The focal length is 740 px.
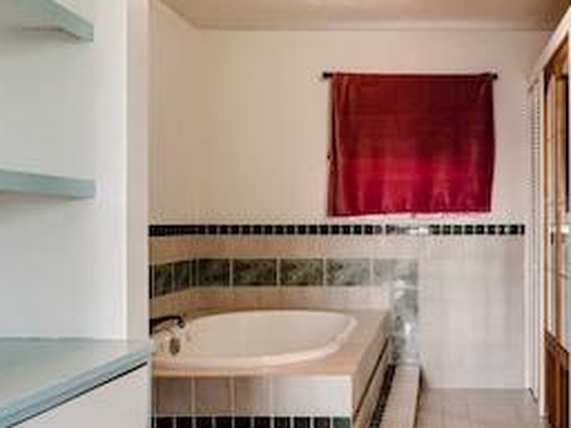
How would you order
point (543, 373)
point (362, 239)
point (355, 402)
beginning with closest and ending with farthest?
1. point (355, 402)
2. point (543, 373)
3. point (362, 239)

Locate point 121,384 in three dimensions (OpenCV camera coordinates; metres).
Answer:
(-0.27, 0.30, 1.35)

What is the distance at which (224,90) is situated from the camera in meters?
4.71

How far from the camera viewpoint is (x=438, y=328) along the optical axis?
4.41 meters

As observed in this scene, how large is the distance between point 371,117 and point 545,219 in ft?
4.10

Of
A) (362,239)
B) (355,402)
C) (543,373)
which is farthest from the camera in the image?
(362,239)

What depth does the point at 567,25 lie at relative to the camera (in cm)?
301

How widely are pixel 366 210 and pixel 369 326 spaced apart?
2.91 feet

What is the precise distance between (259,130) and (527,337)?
6.83 ft

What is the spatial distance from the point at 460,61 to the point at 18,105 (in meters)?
3.31

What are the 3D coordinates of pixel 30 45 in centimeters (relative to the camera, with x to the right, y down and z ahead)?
(-49, -33, 159)

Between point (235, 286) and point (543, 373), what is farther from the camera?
point (235, 286)

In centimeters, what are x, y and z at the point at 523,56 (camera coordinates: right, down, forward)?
(146, -97, 435)

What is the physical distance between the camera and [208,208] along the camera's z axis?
15.5 ft

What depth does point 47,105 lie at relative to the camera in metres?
1.58

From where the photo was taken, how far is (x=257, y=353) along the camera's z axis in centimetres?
432

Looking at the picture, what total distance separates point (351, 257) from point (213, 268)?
85 cm

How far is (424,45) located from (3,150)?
3.29m

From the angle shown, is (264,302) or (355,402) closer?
(355,402)

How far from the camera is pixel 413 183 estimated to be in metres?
4.38

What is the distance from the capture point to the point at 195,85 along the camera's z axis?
469 centimetres

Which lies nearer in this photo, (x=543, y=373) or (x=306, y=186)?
(x=543, y=373)

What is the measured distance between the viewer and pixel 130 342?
1.50 meters
